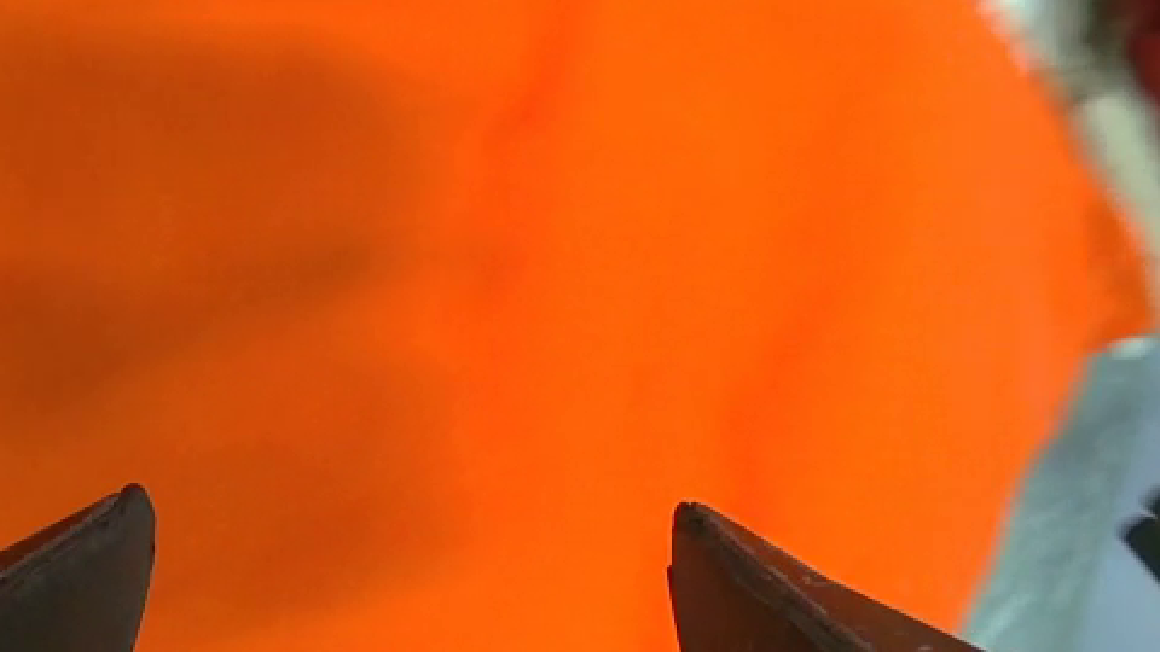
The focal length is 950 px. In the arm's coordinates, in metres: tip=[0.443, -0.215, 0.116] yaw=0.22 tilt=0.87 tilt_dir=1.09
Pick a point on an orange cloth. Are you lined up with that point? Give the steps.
Orange cloth: pixel (441, 201)
Going straight down, the gripper lands at: (180, 398)
Gap right in the picture ~ 0.070 m
Gap up in the picture ~ 0.045 m
Picture right, in the arm's axes = (cos(yaw), sin(yaw)) = (cos(0.22), sin(0.22)) = (0.976, 0.218)
Picture up, in the arm's axes = (-sin(yaw), cos(yaw)) = (-0.218, 0.976)
Move = gap right * picture right + gap up * picture up = 0.070 * (0.976, 0.218) + 0.045 * (-0.218, 0.976) = (0.059, 0.059) m
New position = tip + move = (0.443, -0.215) + (0.059, 0.059) = (0.502, -0.156) m
Length of the move = sqrt(0.059**2 + 0.059**2) = 0.083 m
Lined up (within 0.02 m)? 0.083 >= 0.02, so no
